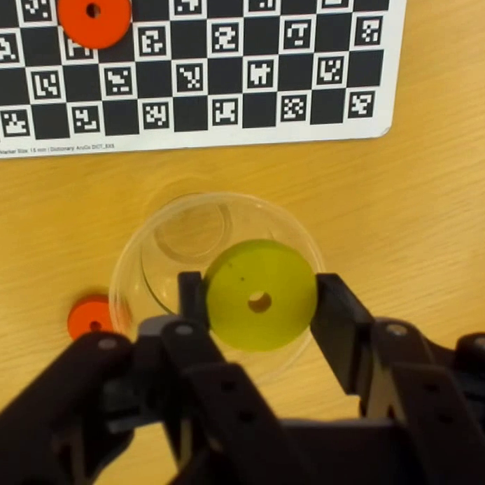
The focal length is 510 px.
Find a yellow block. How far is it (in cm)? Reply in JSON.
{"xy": [266, 274], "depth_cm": 16.1}
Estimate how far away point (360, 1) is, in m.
0.277
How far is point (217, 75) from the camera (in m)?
0.287
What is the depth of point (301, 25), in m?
0.280
